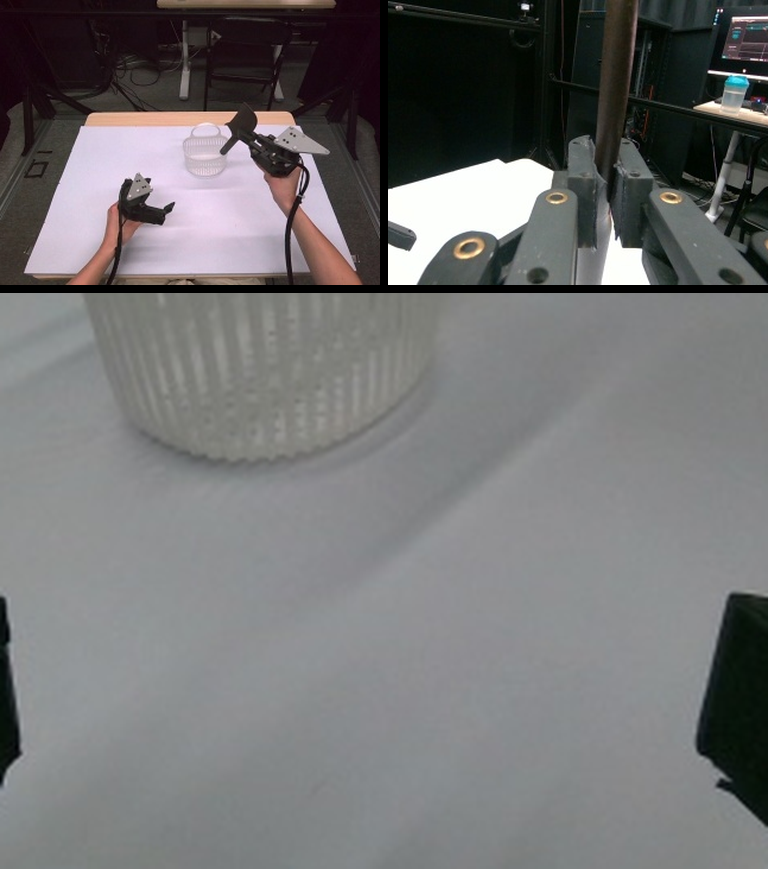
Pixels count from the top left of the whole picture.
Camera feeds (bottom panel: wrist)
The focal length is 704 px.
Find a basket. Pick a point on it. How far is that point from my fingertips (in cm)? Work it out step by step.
Where the fingertips would meet: pixel (372, 653), depth ≈ 11.2 cm
Basket: pixel (258, 336), depth ≈ 19.6 cm
Ahead = object depth - fingertip depth = 19.6 - 11.2 = 8.4 cm
Right of the fingertips ≈ -2.4 cm
Down from the fingertips ≈ -8.4 cm
Straight-line distance = sqrt(ahead^2 + right^2 + down^2) = sqrt(8.4^2 + (-2.4)^2 + (-8.4)^2) = 12.1 cm
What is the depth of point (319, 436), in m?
0.233
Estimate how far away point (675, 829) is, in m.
0.153
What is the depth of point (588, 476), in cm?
23.0
